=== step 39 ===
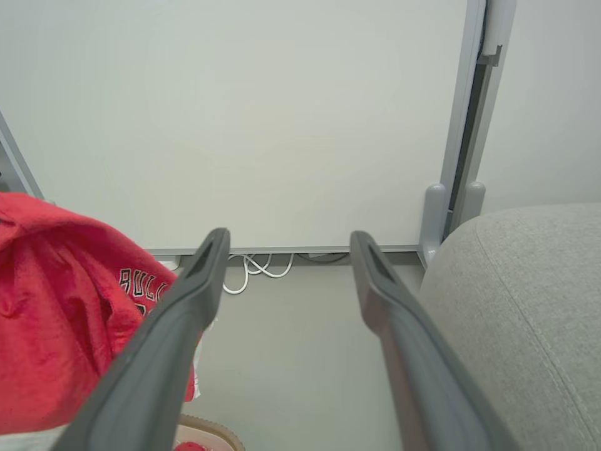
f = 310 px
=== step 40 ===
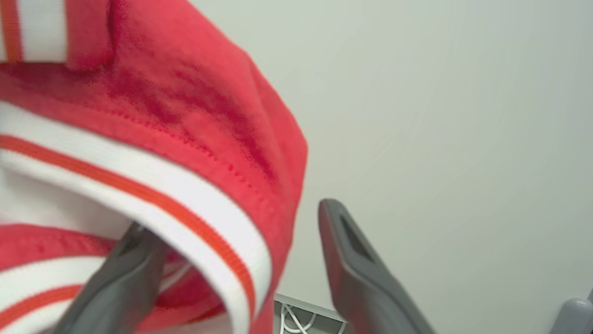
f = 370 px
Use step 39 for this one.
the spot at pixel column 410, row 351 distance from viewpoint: 65 mm
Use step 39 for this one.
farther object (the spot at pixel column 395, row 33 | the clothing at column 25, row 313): the spot at pixel column 395, row 33
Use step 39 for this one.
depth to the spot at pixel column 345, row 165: 653 mm
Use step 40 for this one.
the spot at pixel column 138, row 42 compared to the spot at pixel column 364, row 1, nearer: the spot at pixel column 138, row 42
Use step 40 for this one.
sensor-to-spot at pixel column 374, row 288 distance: 77 mm
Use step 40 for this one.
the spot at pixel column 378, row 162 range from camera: 612 mm
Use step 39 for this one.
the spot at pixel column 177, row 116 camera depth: 621 mm
